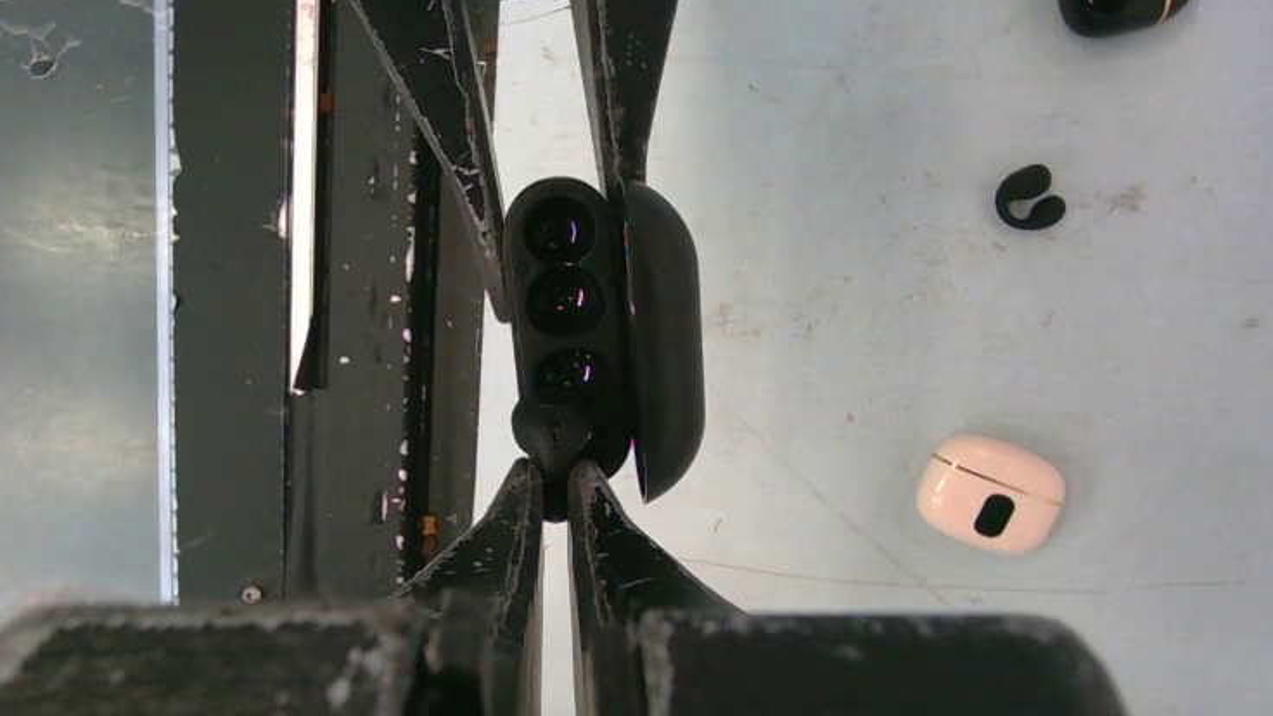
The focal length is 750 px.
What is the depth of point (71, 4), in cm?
34.8
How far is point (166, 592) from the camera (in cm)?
38.1
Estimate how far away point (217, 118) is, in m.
0.34
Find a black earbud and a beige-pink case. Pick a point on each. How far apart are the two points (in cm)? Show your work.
Black earbud: pixel (1024, 185), depth ≈ 29.8 cm
Beige-pink case: pixel (993, 492), depth ≈ 30.0 cm
Difference across the image ≈ 12.4 cm
Depth difference = 30.0 - 29.8 = 0.2 cm
Total distance = √(difference across the image² + depth difference²) = √(12.4² + 0.2²) = 12.4 cm
